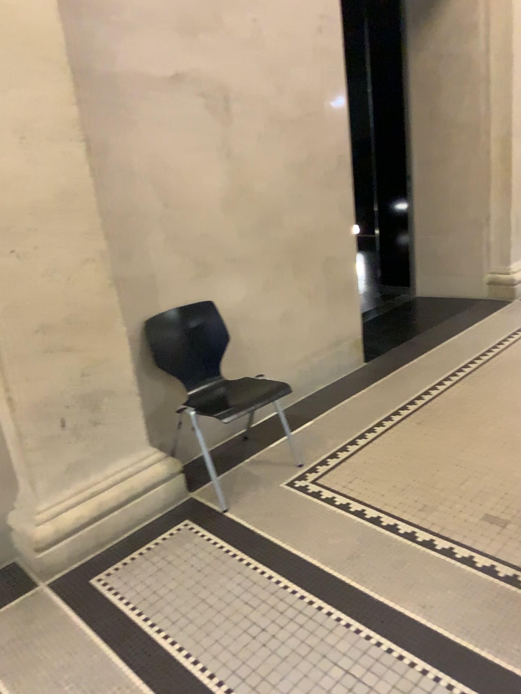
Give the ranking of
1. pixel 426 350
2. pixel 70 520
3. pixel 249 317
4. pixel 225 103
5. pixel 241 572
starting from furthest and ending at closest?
pixel 426 350 > pixel 249 317 > pixel 225 103 > pixel 70 520 > pixel 241 572

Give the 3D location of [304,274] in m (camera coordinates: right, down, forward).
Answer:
(0.26, -0.43, 3.48)

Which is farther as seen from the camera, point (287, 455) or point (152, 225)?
point (287, 455)

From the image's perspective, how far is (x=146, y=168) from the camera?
2.61 metres

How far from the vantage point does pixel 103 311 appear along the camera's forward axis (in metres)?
2.38

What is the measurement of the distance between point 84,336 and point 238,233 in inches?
43.5

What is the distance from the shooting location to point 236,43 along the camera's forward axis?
2857 mm

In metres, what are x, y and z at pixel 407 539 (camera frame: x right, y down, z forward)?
(0.56, 0.75, 2.23)

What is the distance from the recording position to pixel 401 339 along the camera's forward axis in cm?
447

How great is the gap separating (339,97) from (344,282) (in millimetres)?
1116

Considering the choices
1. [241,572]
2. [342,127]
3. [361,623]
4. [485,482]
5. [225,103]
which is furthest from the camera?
[342,127]

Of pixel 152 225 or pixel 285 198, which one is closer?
pixel 152 225

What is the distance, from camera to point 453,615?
6.08 feet

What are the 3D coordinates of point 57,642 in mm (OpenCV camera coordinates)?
(-696, 1013, 1959)

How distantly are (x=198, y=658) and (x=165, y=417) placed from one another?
1232 millimetres

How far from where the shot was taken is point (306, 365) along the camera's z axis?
3627 mm

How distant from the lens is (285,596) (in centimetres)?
203

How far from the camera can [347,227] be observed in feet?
12.1

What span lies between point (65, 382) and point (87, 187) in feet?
2.54

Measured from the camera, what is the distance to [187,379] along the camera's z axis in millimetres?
2850

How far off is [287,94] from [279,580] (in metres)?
2.47

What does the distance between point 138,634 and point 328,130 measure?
2.82 meters

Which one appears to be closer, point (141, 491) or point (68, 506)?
point (68, 506)
